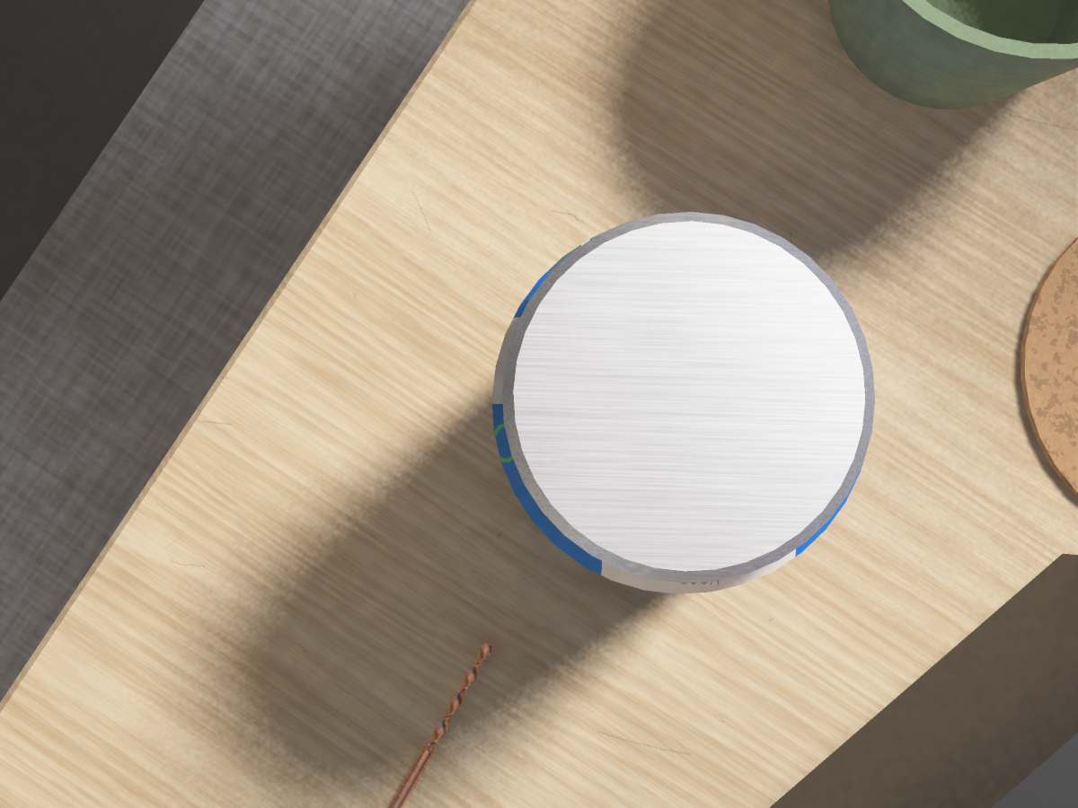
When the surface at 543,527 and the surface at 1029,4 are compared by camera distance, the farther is the surface at 1029,4.
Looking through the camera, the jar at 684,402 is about twenty-seven centimetres away.
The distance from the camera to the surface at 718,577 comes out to twenty-seven centimetres.
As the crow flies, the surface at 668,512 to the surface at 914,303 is sixteen centimetres.
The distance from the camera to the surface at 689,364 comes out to twenty-seven centimetres.
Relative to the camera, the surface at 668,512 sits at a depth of twenty-seven centimetres.
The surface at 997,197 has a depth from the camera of forty-one centimetres.
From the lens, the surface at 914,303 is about forty-one centimetres away.
